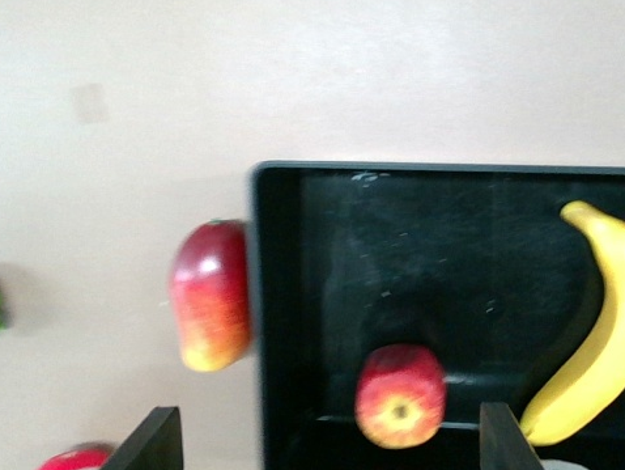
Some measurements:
<question>To get the apple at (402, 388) sliding toward the banana, which side of it do I hit, left or right, camera view?
a. right
b. left</question>
<answer>b.</answer>
<question>Filling the blank in 'the apple is to the ___ of the banana', which word makes it true, left or right?
a. right
b. left</question>
<answer>b.</answer>
<question>A card covers exactly one half of the image, right or left. Which half must it be if the part of the box at (459, 261) is hidden?
a. left
b. right</question>
<answer>b.</answer>
